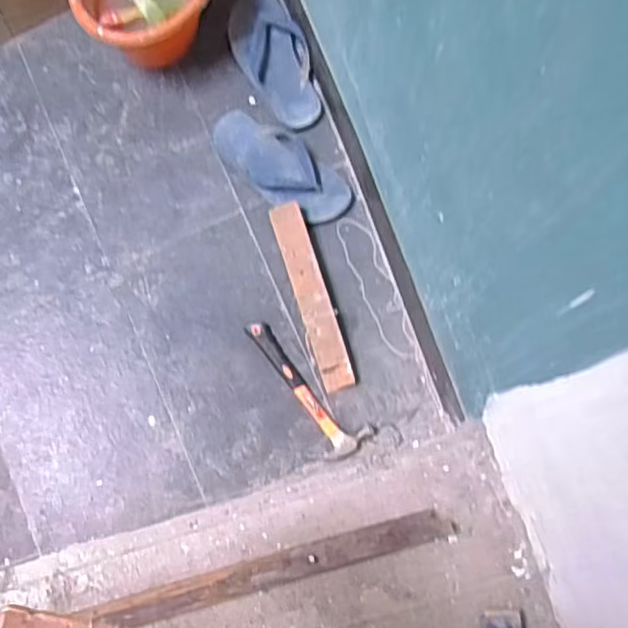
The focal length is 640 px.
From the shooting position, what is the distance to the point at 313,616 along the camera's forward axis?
3.030ft

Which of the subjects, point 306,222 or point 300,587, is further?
point 306,222

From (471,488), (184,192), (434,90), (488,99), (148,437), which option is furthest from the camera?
(184,192)

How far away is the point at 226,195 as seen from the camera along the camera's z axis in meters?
1.240

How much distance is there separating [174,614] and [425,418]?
54.5 centimetres

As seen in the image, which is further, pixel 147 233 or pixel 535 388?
pixel 147 233

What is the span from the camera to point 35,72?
4.204ft

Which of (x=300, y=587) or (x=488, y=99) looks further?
(x=300, y=587)

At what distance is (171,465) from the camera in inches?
43.33

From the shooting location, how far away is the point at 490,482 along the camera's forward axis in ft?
3.257

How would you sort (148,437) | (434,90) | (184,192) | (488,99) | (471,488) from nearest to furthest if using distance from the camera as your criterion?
1. (488,99)
2. (434,90)
3. (471,488)
4. (148,437)
5. (184,192)

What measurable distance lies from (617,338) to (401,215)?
49.8 cm

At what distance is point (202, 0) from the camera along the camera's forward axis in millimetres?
1165

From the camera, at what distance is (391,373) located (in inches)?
45.89

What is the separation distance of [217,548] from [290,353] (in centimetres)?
37.7

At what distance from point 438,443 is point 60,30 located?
1.068 m

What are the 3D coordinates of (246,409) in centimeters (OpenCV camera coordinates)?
(-12.4, 17.5, 113.8)

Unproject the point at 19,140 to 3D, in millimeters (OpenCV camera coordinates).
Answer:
(-578, -335, 1245)

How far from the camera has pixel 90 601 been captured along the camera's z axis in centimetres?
89.8

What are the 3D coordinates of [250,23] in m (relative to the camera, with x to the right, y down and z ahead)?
(-0.134, -0.523, 1.313)

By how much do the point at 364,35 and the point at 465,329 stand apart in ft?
1.460

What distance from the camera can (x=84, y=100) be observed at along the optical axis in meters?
1.272

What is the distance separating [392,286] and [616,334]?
1.912 ft
